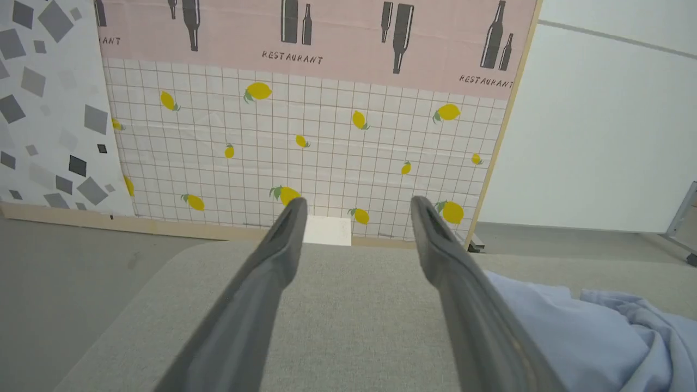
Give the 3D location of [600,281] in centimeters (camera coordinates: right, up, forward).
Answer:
(41.6, -15.5, 41.9)

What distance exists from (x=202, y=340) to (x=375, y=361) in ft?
0.835

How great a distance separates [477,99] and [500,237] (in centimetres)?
67.5

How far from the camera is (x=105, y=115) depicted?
30.71 inches

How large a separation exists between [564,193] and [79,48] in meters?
1.757

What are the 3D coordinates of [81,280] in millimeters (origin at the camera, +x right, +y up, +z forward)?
(-761, -272, 738)

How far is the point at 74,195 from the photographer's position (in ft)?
2.899

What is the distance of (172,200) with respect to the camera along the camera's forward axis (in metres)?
0.898

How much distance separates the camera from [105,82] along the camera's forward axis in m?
0.748

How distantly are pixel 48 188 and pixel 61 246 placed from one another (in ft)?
0.686

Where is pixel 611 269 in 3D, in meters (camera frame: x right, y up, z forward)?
(0.473, -0.149, 0.458)

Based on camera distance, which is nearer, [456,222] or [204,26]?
[204,26]

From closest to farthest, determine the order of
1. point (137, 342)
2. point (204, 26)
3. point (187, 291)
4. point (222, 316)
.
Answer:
point (222, 316)
point (137, 342)
point (187, 291)
point (204, 26)

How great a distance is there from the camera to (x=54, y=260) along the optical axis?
0.792m

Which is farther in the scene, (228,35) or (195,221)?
(195,221)

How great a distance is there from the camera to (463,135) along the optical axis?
823mm

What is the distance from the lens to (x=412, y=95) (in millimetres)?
779

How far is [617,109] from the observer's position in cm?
97.8

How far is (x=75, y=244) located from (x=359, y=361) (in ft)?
3.622

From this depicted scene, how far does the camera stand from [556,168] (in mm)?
1065

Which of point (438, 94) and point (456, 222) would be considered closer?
point (438, 94)

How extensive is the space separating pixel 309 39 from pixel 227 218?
62.7 cm

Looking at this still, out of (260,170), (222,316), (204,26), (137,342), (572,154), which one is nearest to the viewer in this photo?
(222,316)
